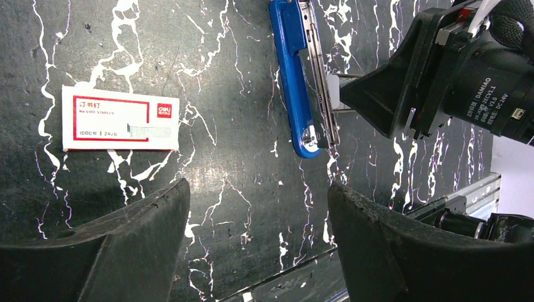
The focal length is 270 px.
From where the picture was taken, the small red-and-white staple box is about 17.3 cm away.
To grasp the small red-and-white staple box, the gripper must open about 3.6 cm.
